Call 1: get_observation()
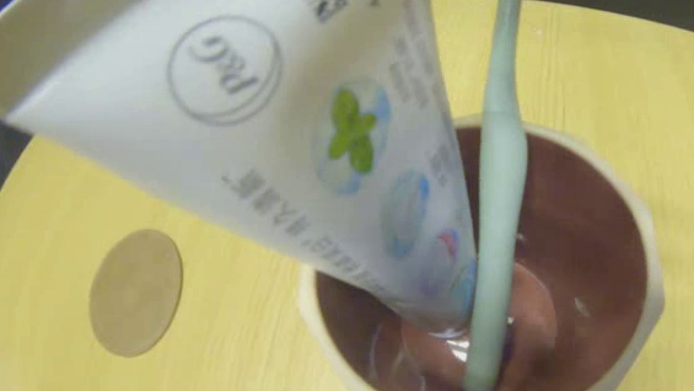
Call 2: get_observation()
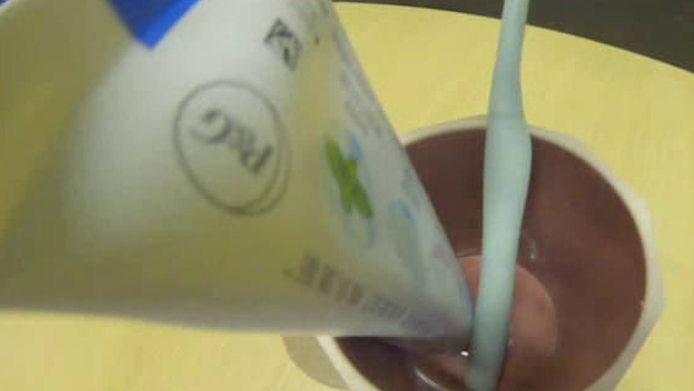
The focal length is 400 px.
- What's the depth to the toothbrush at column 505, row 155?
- 9.6 centimetres.
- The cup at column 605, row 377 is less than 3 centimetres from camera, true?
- No.
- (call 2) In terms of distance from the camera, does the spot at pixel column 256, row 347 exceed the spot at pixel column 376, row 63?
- No.
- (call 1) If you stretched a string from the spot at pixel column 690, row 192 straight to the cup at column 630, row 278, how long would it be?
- 15.9 centimetres.
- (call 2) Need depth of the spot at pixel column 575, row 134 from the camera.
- 23.1 centimetres.
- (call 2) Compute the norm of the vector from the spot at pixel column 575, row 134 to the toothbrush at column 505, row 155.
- 17.7 centimetres.
